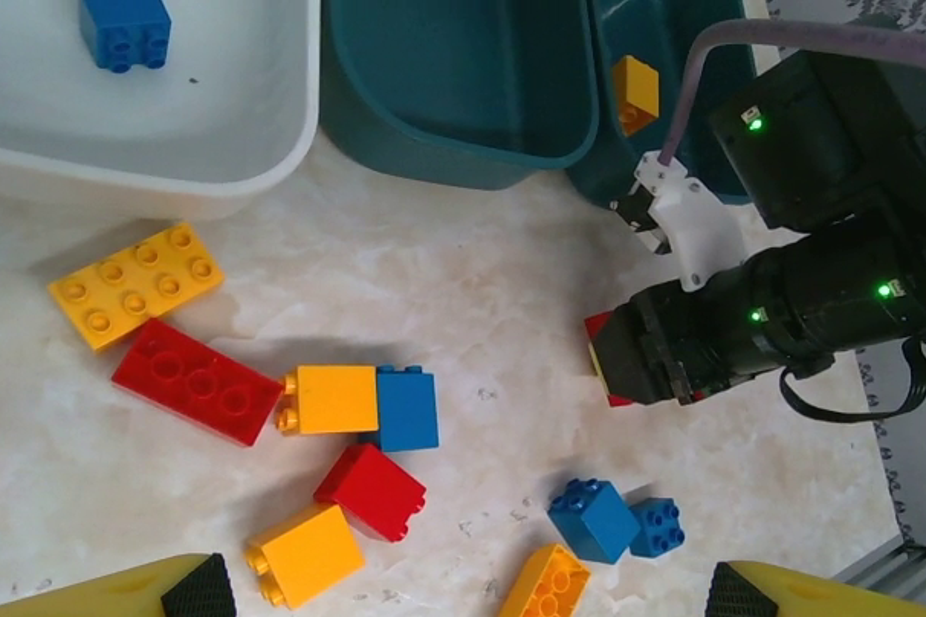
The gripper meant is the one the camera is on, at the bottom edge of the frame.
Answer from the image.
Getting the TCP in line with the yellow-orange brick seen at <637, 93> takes 12.0 cm to the right and 6.1 cm up.
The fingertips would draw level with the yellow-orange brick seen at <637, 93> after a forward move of 40.1 cm.
